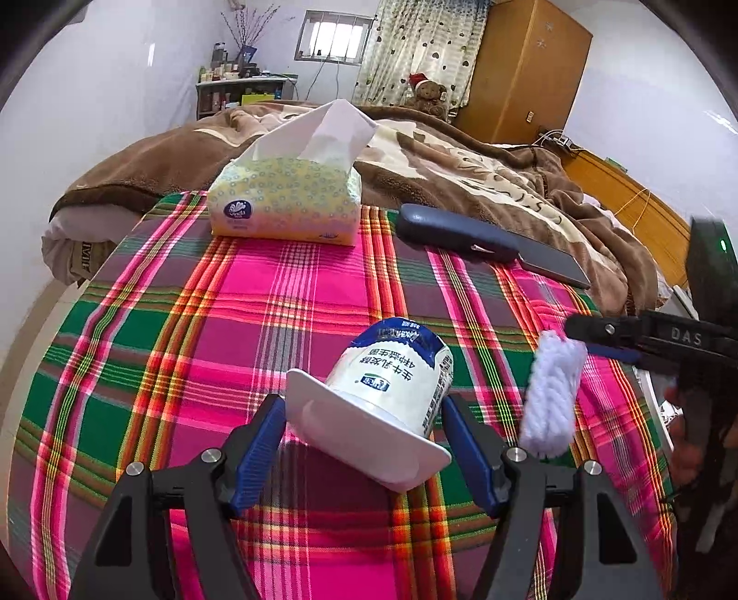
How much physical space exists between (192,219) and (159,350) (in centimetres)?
16.6

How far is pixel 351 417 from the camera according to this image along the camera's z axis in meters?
0.095

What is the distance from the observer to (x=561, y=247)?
554 mm

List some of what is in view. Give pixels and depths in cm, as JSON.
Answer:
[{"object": "yogurt cup", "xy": [392, 374], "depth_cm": 10.4}, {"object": "plaid cloth", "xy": [185, 323], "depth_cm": 15.8}]

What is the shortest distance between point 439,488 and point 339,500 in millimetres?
52

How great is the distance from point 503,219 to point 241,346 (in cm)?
53.5

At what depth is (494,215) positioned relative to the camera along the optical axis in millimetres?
486

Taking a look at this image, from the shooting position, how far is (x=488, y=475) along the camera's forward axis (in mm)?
68

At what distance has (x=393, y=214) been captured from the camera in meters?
0.304

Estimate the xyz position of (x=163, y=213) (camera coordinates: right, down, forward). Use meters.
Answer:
(-0.225, -0.123, 0.239)

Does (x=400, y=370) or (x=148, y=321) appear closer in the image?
(x=400, y=370)

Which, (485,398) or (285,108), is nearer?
(485,398)

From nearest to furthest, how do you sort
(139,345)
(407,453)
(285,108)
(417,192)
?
(407,453)
(139,345)
(417,192)
(285,108)

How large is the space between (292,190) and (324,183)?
0.089 ft

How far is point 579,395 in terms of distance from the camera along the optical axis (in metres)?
0.186

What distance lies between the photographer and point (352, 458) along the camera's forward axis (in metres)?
0.105

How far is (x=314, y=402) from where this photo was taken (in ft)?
0.326

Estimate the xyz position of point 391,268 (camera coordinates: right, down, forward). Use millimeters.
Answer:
(22, -48, 242)
